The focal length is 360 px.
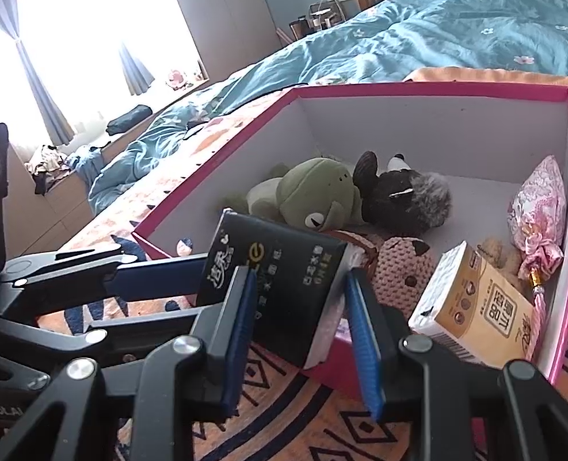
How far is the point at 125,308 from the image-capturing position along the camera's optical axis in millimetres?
367

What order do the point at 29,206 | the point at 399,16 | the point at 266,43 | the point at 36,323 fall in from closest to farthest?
the point at 36,323 < the point at 399,16 < the point at 29,206 < the point at 266,43

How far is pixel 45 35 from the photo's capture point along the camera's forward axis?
1.680 m

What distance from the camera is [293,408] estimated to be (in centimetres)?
22.9

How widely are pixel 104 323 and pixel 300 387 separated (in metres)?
0.170

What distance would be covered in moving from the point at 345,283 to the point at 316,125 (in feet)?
1.008

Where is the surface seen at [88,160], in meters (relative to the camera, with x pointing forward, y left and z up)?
(1.895, 1.194, 0.394)

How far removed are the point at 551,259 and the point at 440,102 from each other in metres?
0.172

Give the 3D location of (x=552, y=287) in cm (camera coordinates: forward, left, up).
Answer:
(17.3, -16.6, -4.1)

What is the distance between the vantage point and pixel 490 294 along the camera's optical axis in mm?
156

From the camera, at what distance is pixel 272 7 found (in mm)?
2528

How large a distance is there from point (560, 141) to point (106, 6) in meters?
2.673

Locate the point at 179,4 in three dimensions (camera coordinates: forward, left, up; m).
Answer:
(2.054, 0.763, 1.574)

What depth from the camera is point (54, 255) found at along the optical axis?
173 millimetres

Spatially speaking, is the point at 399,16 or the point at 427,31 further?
the point at 399,16

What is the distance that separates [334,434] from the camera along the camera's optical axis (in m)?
0.204

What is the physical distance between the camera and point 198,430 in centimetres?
23.5

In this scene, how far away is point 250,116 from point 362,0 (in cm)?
188.6

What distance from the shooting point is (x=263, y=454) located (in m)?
0.208

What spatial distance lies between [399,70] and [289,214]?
74.8cm

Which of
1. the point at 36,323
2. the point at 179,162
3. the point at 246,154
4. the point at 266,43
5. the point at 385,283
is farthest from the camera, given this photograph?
the point at 266,43

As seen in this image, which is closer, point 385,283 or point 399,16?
point 385,283
